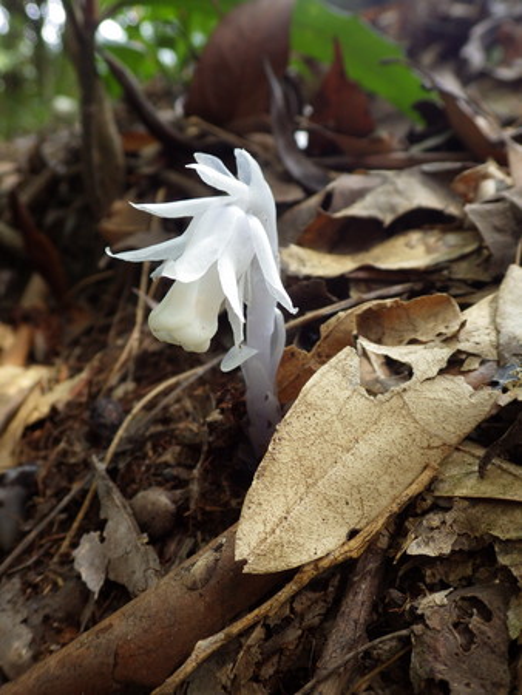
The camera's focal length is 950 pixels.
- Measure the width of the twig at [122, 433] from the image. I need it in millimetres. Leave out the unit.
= 2
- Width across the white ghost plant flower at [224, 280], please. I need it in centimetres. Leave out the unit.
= 3.0
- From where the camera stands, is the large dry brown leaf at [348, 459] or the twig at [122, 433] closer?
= large dry brown leaf
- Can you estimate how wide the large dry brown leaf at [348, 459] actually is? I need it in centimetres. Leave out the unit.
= 2.4
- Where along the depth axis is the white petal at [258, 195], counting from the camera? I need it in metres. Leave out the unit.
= 0.168
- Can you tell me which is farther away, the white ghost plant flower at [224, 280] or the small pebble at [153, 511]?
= small pebble
